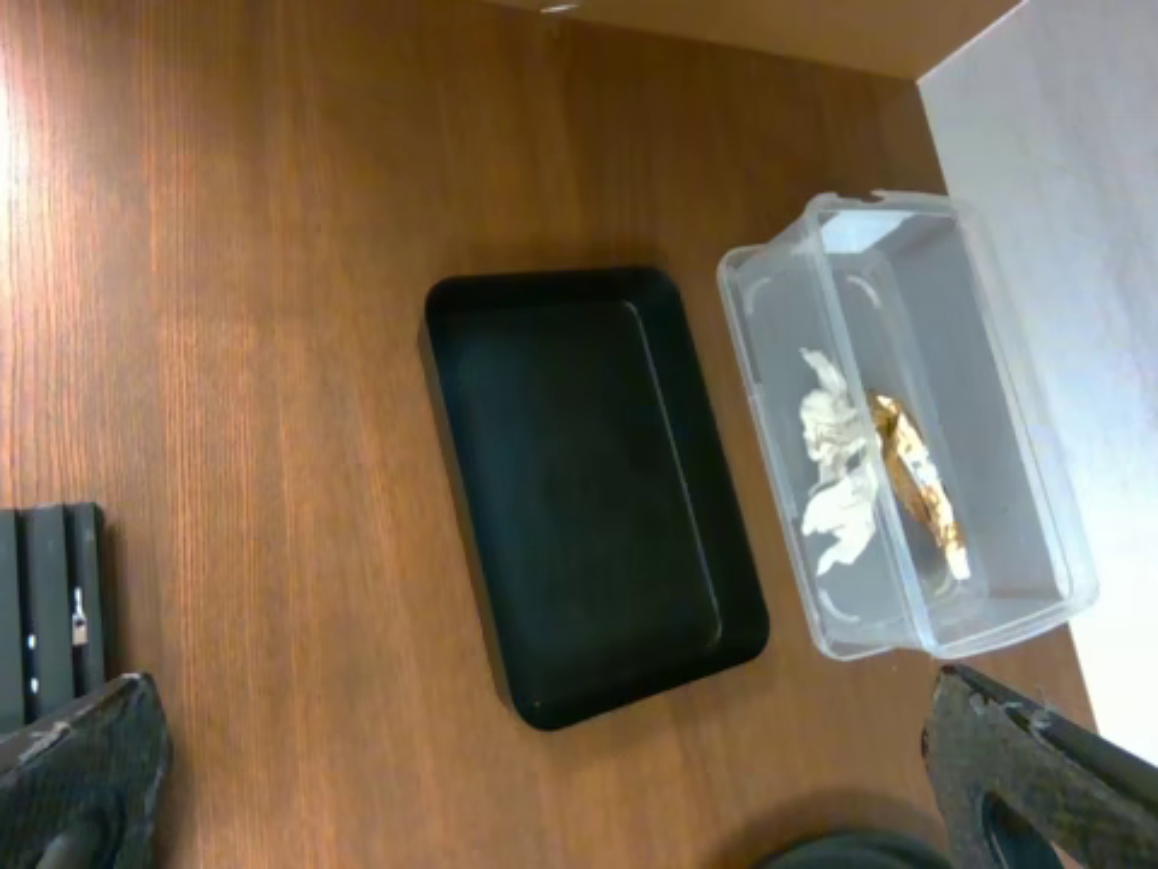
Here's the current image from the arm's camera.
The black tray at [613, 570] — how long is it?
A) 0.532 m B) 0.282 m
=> B) 0.282 m
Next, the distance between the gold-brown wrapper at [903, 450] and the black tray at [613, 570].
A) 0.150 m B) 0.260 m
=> B) 0.260 m
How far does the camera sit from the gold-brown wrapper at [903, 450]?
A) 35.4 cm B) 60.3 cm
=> B) 60.3 cm
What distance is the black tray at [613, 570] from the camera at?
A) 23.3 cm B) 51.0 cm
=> B) 51.0 cm
